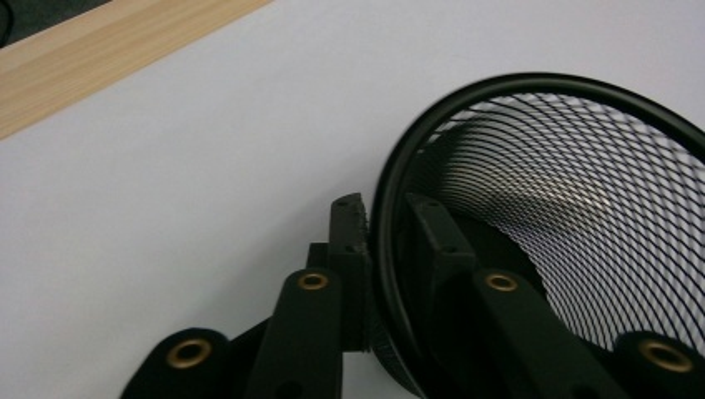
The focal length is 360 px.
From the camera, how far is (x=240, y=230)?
18.1cm

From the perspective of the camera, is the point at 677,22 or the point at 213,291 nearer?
the point at 213,291

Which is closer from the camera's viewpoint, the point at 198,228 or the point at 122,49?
the point at 198,228

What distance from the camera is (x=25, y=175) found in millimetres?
192

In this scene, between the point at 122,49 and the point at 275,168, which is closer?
the point at 275,168

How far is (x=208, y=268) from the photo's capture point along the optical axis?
0.17m

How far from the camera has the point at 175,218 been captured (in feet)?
0.60

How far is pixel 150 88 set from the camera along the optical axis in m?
0.22

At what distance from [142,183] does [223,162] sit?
4.4 cm

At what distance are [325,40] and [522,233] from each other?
167 millimetres

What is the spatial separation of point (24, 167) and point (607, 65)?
34.9 centimetres

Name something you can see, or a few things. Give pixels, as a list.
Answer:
- mesh cup (582, 206)

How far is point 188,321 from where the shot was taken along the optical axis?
16.4cm

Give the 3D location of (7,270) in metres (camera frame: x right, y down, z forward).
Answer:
(-0.166, 0.034, 0.172)

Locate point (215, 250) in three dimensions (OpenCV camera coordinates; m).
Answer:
(-0.068, 0.025, 0.177)

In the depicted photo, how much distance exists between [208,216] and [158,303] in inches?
1.82

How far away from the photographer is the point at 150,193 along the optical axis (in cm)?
18.9

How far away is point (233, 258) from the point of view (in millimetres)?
176
